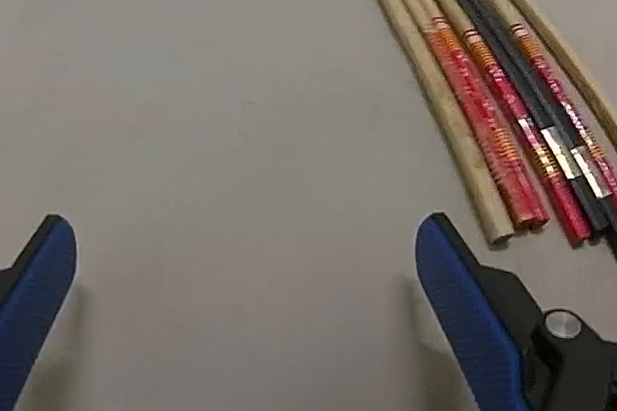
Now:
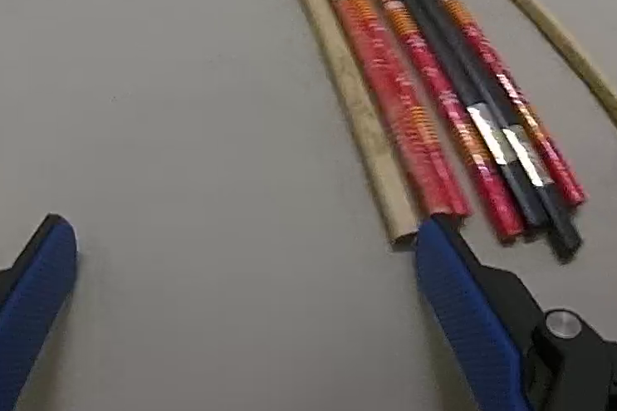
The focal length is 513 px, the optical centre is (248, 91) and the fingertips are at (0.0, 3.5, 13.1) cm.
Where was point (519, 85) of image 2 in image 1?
[578, 112]
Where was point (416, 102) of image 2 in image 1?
[500, 124]
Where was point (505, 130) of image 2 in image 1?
[572, 150]
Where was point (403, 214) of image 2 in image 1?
[500, 220]
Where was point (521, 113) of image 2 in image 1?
[582, 136]
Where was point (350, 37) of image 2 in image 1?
[442, 67]
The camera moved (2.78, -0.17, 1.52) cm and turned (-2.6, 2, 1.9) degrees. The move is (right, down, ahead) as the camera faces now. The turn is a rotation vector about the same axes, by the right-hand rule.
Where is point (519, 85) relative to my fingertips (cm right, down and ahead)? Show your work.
In image 1: (578, 112)
Lens distortion: too large to triangulate
Depth by eye: about 13.7 cm
Right of the camera: about 8.0 cm
Down from the camera: about -0.2 cm
Offset = (right, down, depth) - fingertips = (8.0, -0.2, 13.7) - (0.0, 3.5, 13.1) = (8.0, -3.7, 0.6) cm
Between the fingers? no
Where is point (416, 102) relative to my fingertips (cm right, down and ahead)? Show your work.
In image 1: (500, 124)
Lens distortion: too large to triangulate
Depth by eye: about 12.9 cm
Right of the camera: about 4.4 cm
Down from the camera: about 0.3 cm
Offset = (right, down, depth) - fingertips = (4.4, 0.3, 12.9) - (0.0, 3.5, 13.1) = (4.4, -3.2, -0.2) cm
Between the fingers? no
